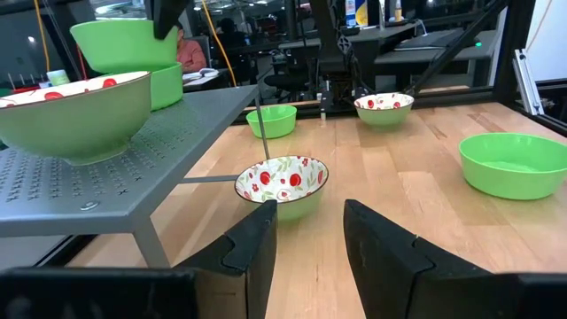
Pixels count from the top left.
how far r the fingers from the patterned bowl at (286, 178)
Tell me briefly. -> The patterned bowl at (286, 178) is 31.7 centimetres away.
Tell me whether the jaws would still fall short of the green bowl at (515, 163) once pushed 60 centimetres along their axis. Yes or no? -> no
How far sideways must you move the gripper to be aligned with the green bowl at (515, 163)? Tell me briefly. -> Looks like 32.0 centimetres to the right.
